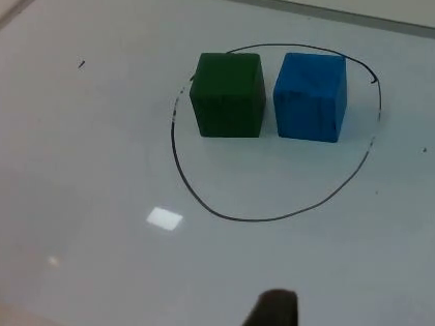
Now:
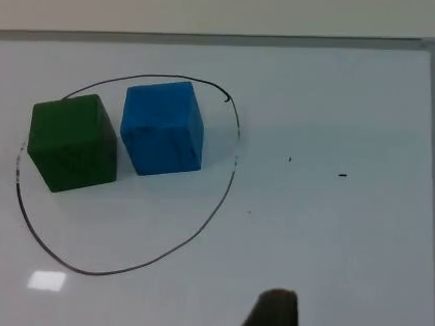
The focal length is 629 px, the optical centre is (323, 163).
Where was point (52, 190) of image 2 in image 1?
[201, 134]
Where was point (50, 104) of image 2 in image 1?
[216, 55]
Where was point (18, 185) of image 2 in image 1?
[173, 124]
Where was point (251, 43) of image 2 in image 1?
[407, 31]
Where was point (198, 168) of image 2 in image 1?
[335, 140]
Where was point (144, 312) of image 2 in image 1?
[263, 262]
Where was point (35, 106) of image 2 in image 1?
[202, 54]
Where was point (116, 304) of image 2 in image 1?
[239, 249]
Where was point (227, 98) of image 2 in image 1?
[373, 80]
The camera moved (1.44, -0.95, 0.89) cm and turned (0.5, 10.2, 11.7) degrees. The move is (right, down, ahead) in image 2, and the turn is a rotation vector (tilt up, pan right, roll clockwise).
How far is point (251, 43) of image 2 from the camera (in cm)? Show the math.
In image 1: (407, 31)
Lens distortion: small
Without the rotation = (407, 31) rotated by (-0.5, -10.2, -11.7) degrees = (267, 34)
Parallax in x = 267 - 251 = 16 px
Pixels from centre = 267 - 323 = -56 px
Depth = (focal length * move right - pixels from centre * move ahead) / parallax = (629 * 1.44 - (-56) * 0.89) / 16 = (905.76 - (-49.84)) / 16 = 955.6 / 16 = 59.7 cm
